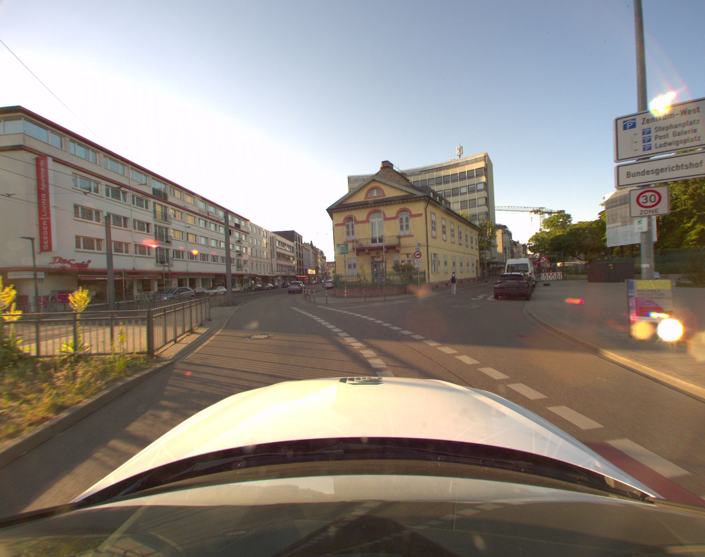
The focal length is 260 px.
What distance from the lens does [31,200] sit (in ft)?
68.4

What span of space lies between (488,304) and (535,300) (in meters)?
3.02

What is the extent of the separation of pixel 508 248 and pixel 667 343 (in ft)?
261

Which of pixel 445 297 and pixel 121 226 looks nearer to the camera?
pixel 445 297

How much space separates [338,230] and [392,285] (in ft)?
33.5

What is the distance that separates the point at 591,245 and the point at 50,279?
10029 cm

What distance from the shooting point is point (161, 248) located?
114 ft

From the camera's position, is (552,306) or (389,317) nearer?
(389,317)

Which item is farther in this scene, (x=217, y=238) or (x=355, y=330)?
(x=217, y=238)

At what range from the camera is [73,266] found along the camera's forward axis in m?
22.0

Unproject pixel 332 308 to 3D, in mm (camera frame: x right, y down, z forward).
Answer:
(-1284, 1596, 13688)

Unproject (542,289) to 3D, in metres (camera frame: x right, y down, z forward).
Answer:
(13.19, 0.90, 18.82)

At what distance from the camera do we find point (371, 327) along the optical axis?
7.95m

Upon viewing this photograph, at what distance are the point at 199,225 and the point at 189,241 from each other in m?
3.94

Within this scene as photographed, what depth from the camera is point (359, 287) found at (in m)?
20.5

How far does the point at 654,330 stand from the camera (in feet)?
18.7

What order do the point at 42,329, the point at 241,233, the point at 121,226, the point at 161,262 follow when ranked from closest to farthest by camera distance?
the point at 42,329
the point at 121,226
the point at 161,262
the point at 241,233

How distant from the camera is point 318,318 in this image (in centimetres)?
999

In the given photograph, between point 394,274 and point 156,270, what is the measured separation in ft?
97.2

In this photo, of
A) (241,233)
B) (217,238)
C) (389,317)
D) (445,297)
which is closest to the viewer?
(389,317)

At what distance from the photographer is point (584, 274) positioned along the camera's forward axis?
30.4m

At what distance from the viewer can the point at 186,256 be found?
38.8 meters

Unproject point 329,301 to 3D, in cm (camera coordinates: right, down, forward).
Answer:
(-187, 162, 1760)
